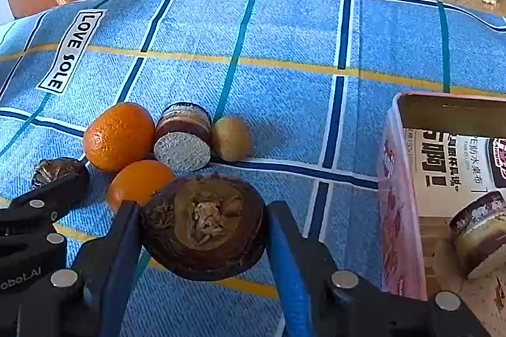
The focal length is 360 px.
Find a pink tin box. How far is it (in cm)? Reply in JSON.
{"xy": [418, 106], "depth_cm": 17.6}
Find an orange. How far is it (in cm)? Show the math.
Position in the image: (120, 134)
Edges: (86, 154), (152, 119)
Apparent span = √((152 − 86)² + (154 − 119)²) = 75 px
True span ≈ 4.6 cm
Depth = focal length × true span / apparent span = 360 × 4.6 / 75 = 22.1 cm
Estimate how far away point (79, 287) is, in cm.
7.1
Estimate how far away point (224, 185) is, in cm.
11.3
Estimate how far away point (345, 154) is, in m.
0.205
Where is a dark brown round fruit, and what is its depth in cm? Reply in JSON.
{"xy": [204, 230], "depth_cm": 10.3}
